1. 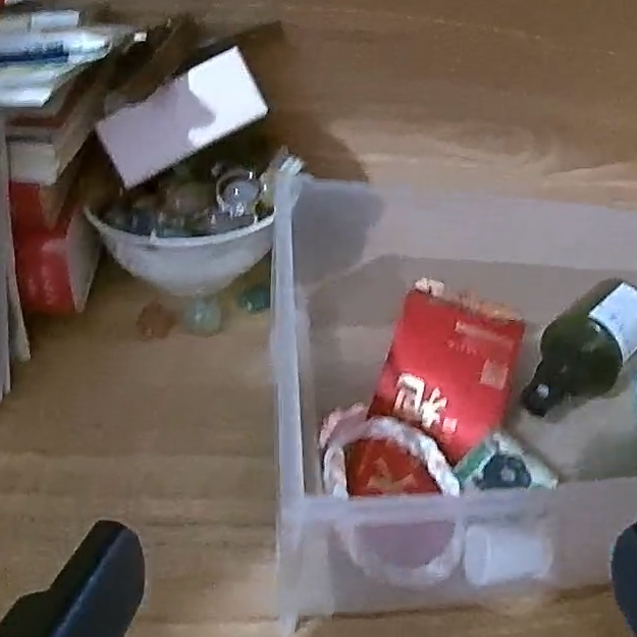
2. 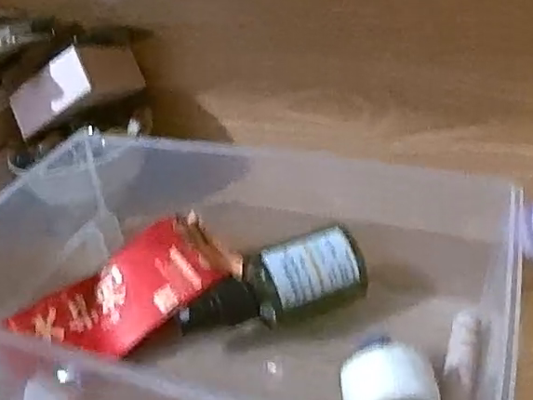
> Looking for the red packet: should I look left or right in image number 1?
right
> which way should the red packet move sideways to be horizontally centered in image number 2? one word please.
right
